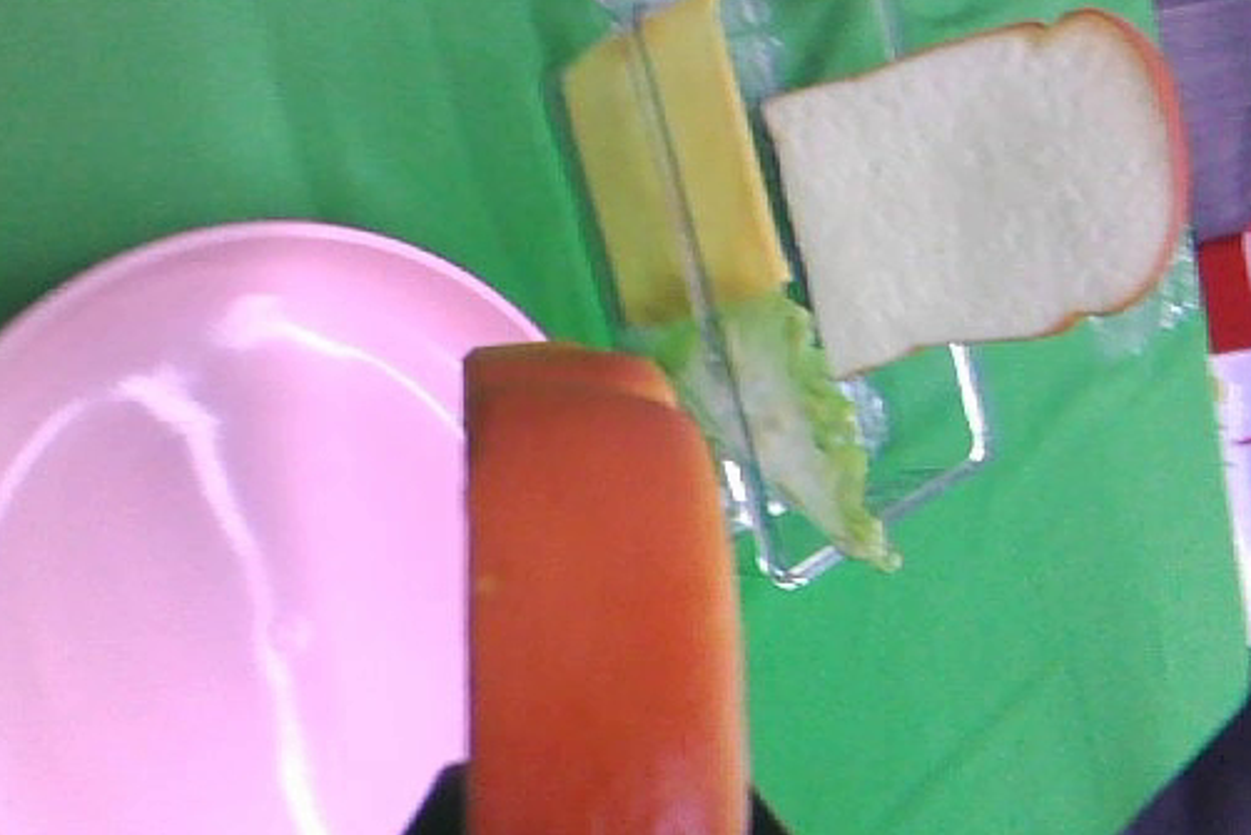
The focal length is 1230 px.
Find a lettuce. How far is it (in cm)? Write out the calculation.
Position in the image: (811, 449)
Edges: (717, 310), (836, 547)
Size in the image = √((836 - 717)² + (547 - 310)²) = 265 px
True size ≈ 7.9 cm
Depth = focal length · true size / size in the image = 1230 · 7.9 / 265 = 36.7 cm
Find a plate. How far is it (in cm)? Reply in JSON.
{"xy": [155, 619], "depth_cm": 29.9}
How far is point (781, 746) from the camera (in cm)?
45.6
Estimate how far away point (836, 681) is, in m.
0.479
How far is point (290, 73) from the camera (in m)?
0.339
